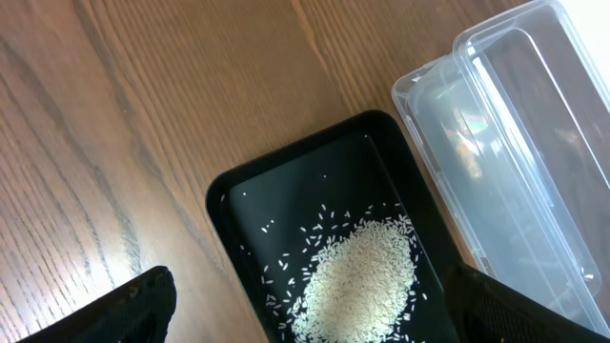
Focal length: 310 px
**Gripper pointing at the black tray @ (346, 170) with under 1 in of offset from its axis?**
No

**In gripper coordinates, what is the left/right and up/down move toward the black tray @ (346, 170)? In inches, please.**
right 1.6, then down 2.5

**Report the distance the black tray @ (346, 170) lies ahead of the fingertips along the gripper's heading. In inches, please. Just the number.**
8.2

